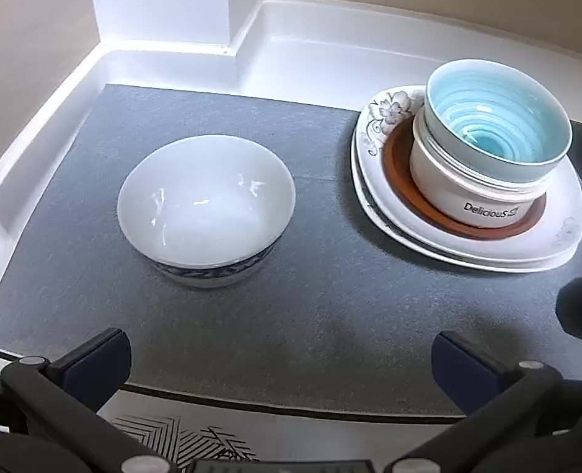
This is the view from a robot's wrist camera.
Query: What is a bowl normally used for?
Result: A bowl is normally used for holding food such as soup, rice or cereal.
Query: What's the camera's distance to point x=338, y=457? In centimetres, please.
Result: 25.1
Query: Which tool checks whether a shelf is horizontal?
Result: A spirit level.
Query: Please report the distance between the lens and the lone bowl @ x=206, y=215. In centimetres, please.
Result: 34.3
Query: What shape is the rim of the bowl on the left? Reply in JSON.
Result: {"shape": "round"}
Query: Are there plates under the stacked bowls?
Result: Yes, there are.
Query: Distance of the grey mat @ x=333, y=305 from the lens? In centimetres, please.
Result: 31.7
